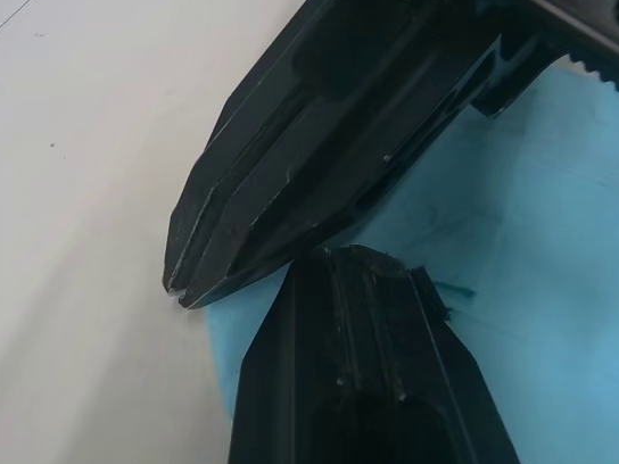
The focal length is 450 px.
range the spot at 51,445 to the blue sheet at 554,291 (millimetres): 103
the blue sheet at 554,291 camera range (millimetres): 89
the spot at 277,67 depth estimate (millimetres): 77
